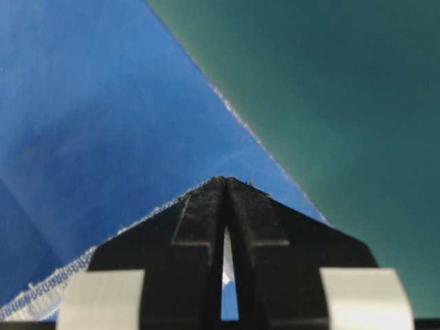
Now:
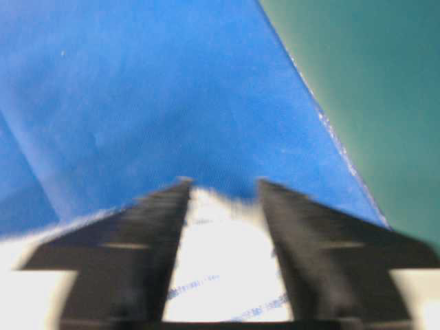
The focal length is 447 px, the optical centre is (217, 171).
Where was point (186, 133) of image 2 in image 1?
[103, 113]
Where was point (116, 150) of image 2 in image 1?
[49, 134]
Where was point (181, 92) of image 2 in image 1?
[96, 83]
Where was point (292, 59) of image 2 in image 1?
[182, 45]
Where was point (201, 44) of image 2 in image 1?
[107, 44]
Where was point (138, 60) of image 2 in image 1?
[58, 64]
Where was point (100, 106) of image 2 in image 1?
[31, 103]
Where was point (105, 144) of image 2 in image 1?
[39, 131]
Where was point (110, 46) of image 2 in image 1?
[34, 57]
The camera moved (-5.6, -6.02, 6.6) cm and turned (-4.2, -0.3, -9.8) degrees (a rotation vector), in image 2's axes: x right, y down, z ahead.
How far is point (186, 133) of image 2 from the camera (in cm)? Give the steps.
In image 1: (103, 113)
Lens distortion: small
Without the rotation = (103, 113) rotated by (4.2, 0.3, 9.8) degrees = (118, 61)
Shift in y = 61 - 133 = -72 px
Pixels from centre = 61 - 171 = -110 px
Depth = (focal length × move down - pixels from centre × move ahead) / shift = (447 × (-6.02) - (-110) × 6.6) / (-72) = (-2690.94 - (-726)) / (-72) = -1964.94 / (-72) = 27.3 cm
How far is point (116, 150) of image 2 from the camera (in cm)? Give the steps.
In image 1: (49, 134)
Lens distortion: small
Without the rotation = (49, 134) rotated by (4.2, 0.3, 9.8) degrees = (61, 73)
Shift in y = 73 - 150 = -77 px
Pixels from centre = 73 - 171 = -98 px
Depth = (focal length × move down - pixels from centre × move ahead) / shift = (447 × (-6.02) - (-98) × 6.6) / (-77) = (-2690.94 - (-646.8)) / (-77) = -2044.14 / (-77) = 26.5 cm
